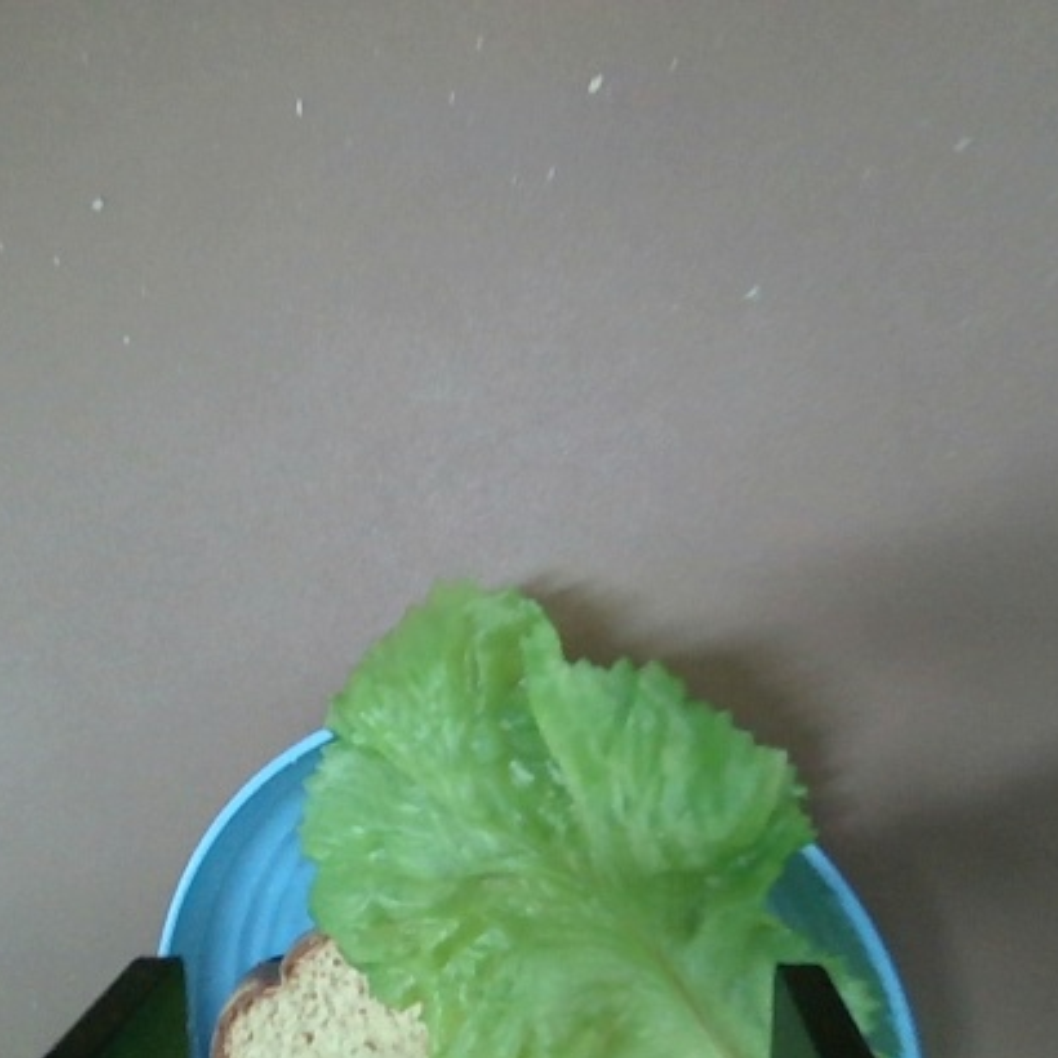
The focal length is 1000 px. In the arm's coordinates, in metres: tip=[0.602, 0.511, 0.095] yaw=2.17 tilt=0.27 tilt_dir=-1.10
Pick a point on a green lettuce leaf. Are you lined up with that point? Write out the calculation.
Green lettuce leaf: pixel (545, 839)
Where the gripper would land: (569, 878)
Gap right in the image ≈ -0.005 m
Gap up in the image ≈ 0.008 m
Image right, in the arm's axes = (cos(yaw), sin(yaw)) = (cos(2.17), sin(2.17)) = (-0.564, 0.826)
Image up, in the arm's axes = (-sin(yaw), cos(yaw)) = (-0.826, -0.564)
Move = gap right × image right + gap up × image up = -0.005 × (-0.564, 0.826) + 0.008 × (-0.826, -0.564) = (-0.004, -0.009) m
Goal = tip + move = (0.602, 0.511) + (-0.004, -0.009) = (0.598, 0.502) m
Distance to move = √((-0.004)² + (-0.009)²) = 0.010 m
Lined up (within 0.02 m)? 0.010 < 0.02, so yes
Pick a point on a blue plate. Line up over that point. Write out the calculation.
Blue plate: pixel (236, 917)
Where the gripper would land: (569, 878)
Gap right in the image ≈ -0.097 m
Gap up in the image ≈ -0.026 m
Image right, in the arm's axes = (cos(yaw), sin(yaw)) = (cos(2.17), sin(2.17)) = (-0.564, 0.826)
Image up, in the arm's axes = (-sin(yaw), cos(yaw)) = (-0.826, -0.564)
Move = gap right × image right + gap up × image up = -0.097 × (-0.564, 0.826) + (-0.026) × (-0.826, -0.564) = (0.076, -0.065) m
Goal = tip + move = (0.602, 0.511) + (0.076, -0.065) = (0.678, 0.446) m
Distance to move = √(0.076² + (-0.065)²) = 0.100 m
Lined up to begin with (within 0.02 m)? 0.100 ≥ 0.02, so no
